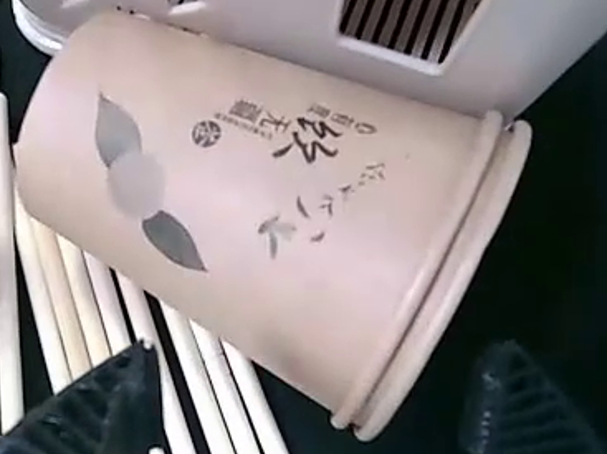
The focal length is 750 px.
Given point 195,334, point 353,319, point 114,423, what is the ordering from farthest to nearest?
1. point 195,334
2. point 353,319
3. point 114,423

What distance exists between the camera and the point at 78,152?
0.520ft

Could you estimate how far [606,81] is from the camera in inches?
8.66

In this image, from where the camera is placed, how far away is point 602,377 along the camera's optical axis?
20.2 centimetres

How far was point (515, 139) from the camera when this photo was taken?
5.62 inches

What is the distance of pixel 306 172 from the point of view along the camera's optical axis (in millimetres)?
142

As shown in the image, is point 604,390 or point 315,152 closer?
point 315,152

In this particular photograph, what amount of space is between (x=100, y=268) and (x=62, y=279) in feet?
0.035

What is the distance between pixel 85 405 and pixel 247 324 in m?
0.045

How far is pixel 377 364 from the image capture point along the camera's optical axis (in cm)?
13.2

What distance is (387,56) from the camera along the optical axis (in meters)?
0.146

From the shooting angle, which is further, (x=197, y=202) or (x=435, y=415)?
(x=435, y=415)

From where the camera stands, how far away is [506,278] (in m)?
0.207

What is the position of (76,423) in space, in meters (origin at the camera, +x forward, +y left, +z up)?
(0.107, 0.033, -0.029)

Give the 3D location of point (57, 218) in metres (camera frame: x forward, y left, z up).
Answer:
(0.170, 0.057, 0.002)

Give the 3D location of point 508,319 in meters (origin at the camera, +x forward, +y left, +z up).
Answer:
(0.204, -0.053, -0.025)

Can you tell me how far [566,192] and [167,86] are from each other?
11.5 cm

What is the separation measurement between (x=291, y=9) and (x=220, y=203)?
0.039m

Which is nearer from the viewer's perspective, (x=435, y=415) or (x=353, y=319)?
(x=353, y=319)

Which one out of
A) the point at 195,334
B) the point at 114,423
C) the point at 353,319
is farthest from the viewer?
the point at 195,334

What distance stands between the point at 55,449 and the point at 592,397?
0.148 m

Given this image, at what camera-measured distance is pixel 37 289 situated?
193 mm
